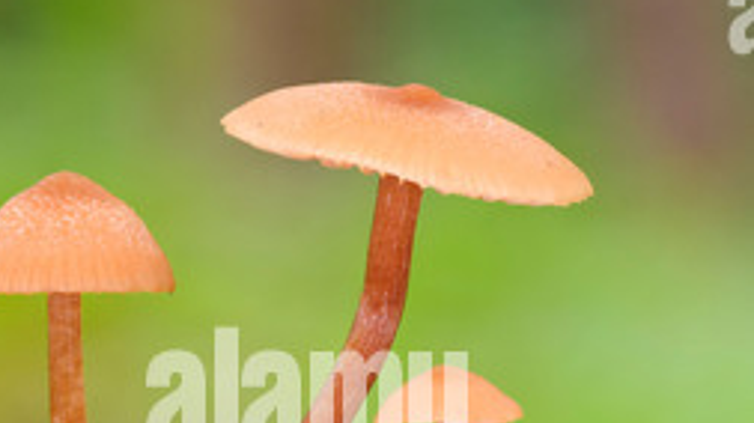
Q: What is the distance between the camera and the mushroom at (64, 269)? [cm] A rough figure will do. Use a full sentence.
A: The mushroom at (64, 269) lies at roughly 21 cm from the camera.
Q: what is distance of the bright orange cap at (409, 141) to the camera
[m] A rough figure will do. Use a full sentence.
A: Relative to the camera, the bright orange cap at (409, 141) sits at a depth of 0.22 m.
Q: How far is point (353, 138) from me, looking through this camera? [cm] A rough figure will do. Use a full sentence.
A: Looking through the camera, point (353, 138) is about 21 cm away.
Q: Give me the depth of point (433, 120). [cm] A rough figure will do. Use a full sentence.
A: Along the camera's viewing axis, point (433, 120) is 22 cm out.
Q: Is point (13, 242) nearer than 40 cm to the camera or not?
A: Yes
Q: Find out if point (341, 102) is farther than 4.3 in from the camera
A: Yes
